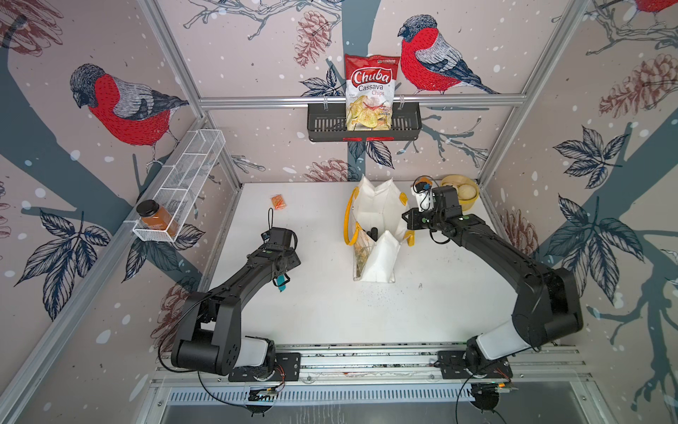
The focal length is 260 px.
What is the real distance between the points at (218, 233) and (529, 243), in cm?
125.0
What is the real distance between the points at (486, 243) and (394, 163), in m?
0.723
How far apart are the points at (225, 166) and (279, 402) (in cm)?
92.9
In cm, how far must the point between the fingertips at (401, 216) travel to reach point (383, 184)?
13.0
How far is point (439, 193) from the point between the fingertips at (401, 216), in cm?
21.5
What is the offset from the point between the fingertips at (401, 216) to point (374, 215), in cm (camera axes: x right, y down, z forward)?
-7.3, 0.3, 21.0
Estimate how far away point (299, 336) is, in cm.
82.7
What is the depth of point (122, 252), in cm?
60.0
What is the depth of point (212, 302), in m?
0.465
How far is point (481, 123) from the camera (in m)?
1.067
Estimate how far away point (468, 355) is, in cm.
67.5
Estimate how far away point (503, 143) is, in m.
1.073
